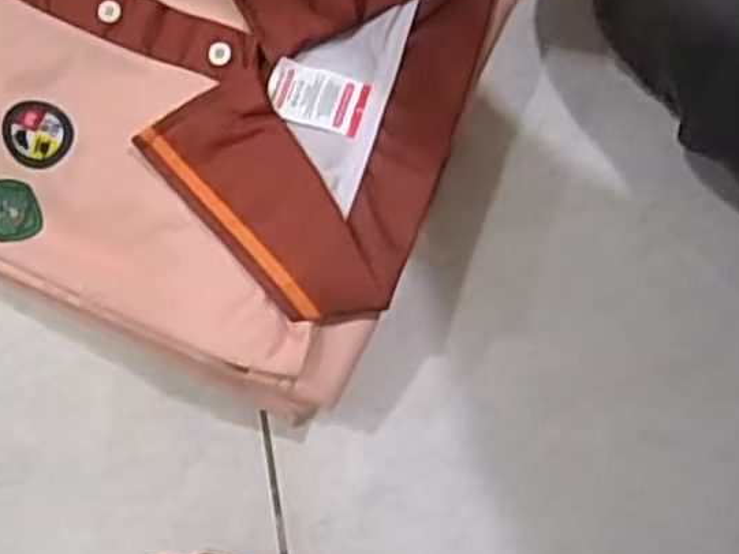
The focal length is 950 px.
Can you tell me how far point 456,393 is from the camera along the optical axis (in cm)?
52.8

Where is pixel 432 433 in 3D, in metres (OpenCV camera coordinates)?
(0.030, 0.082, 0.520)

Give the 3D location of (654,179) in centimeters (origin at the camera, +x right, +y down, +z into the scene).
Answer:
(15.5, -5.5, 56.5)

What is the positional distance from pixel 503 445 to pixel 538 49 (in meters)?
0.227

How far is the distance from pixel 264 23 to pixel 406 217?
124 mm

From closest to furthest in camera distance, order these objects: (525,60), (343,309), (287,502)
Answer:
(343,309) < (287,502) < (525,60)

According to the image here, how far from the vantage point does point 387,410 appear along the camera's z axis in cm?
52.0

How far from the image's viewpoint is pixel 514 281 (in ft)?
1.790

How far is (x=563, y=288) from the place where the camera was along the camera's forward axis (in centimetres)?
55.0

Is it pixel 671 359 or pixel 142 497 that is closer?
pixel 142 497

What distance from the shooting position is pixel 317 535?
50.9cm

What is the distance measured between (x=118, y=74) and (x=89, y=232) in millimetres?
84

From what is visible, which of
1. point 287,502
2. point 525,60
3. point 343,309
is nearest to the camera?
point 343,309

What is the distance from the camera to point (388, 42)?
0.486 meters

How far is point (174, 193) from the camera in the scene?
18.40 inches

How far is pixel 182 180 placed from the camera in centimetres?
46.5

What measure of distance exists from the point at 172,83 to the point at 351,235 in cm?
12.1

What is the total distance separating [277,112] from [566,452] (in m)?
0.237

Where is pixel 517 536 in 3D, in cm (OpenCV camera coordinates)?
(7.3, 13.5, 52.0)

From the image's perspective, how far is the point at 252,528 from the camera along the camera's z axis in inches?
19.93

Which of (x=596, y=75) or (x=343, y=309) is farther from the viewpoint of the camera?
(x=596, y=75)

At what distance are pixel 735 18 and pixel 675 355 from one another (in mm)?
185

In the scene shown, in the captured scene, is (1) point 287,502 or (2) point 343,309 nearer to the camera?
(2) point 343,309
